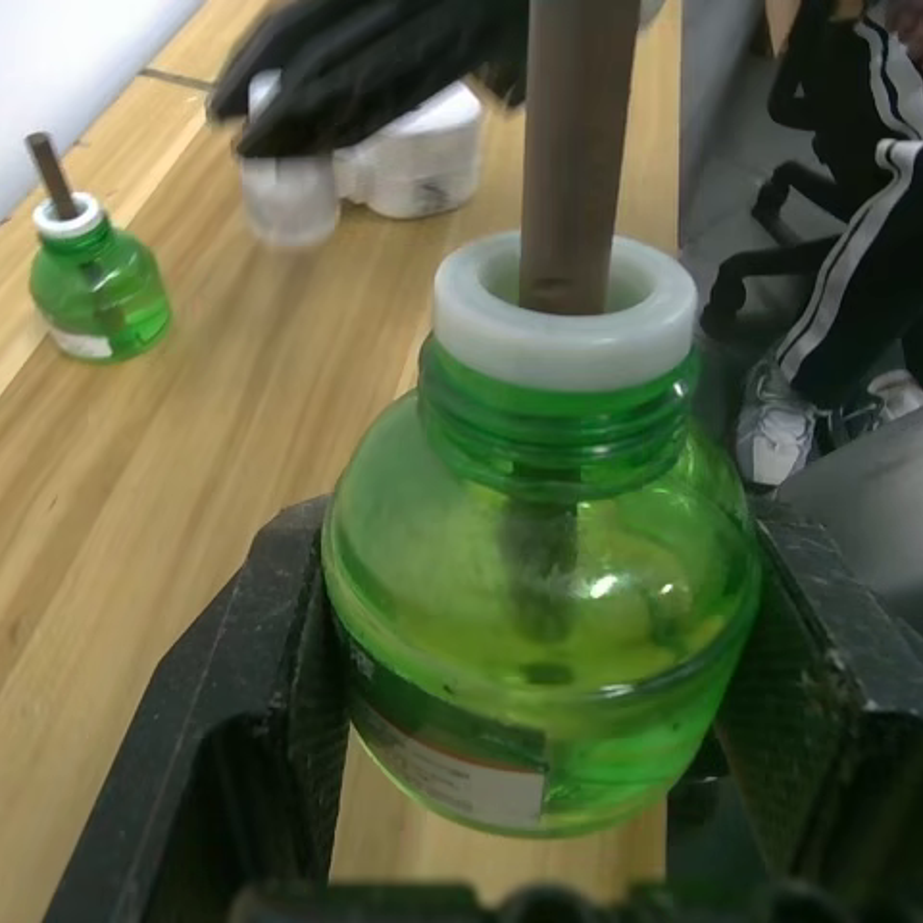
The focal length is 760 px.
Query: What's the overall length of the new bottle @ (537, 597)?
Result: 5.7 cm
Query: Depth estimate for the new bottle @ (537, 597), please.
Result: 6.3 cm
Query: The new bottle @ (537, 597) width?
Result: 4.1 cm
